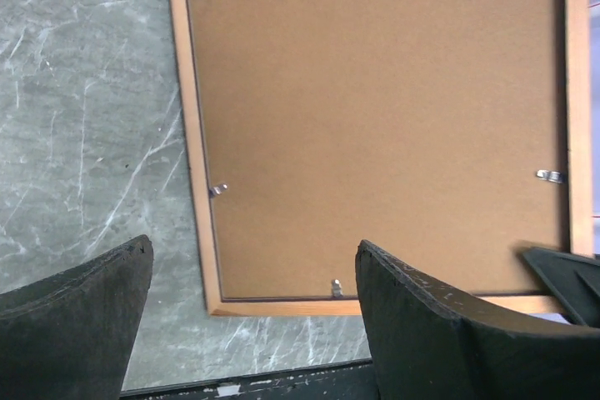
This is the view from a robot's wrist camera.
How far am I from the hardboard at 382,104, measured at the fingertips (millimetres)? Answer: 221 millimetres
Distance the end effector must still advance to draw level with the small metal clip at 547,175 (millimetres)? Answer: 119 millimetres
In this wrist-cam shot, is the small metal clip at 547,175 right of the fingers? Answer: yes
